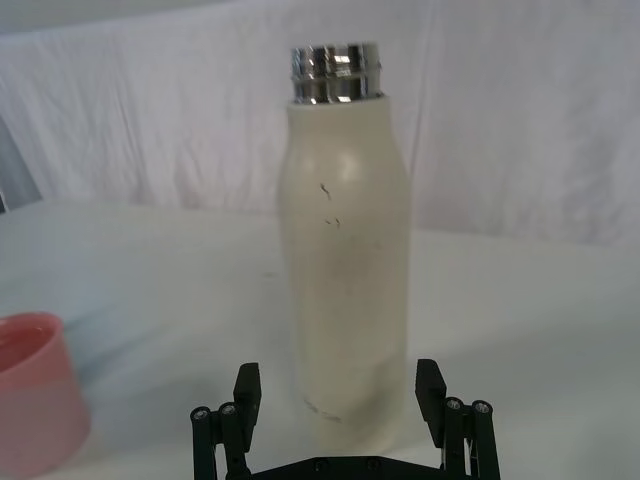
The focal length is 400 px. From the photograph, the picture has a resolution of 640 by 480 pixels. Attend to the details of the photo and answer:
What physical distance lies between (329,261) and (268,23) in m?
0.505

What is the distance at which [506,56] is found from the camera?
46.5 centimetres

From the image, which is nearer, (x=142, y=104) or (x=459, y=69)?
(x=459, y=69)

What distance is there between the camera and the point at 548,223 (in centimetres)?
52.7

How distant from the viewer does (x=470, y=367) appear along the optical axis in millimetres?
298

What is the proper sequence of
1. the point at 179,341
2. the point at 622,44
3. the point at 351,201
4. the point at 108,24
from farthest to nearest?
the point at 108,24
the point at 622,44
the point at 179,341
the point at 351,201

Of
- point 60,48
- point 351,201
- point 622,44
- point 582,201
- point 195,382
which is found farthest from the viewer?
point 60,48

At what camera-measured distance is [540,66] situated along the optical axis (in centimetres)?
45.7

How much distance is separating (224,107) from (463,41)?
368 millimetres

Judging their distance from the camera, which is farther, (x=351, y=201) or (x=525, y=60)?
(x=525, y=60)

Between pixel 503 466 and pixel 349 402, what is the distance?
0.335 feet

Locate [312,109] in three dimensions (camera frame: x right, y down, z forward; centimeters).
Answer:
(-0.4, -5.7, 16.4)

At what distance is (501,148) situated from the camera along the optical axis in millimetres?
509

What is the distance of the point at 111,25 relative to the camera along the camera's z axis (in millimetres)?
659

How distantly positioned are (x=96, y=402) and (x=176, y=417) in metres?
0.069

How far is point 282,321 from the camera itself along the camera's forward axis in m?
0.370

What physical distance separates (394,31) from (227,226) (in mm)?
355

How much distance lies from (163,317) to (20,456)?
17.0cm

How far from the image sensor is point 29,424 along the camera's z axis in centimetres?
22.4

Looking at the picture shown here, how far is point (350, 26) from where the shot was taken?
514 millimetres

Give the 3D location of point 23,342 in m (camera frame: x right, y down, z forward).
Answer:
(-0.196, 0.063, 0.255)

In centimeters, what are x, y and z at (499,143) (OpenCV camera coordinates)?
(22.8, -13.3, 50.7)

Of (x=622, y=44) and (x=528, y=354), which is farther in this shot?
(x=622, y=44)
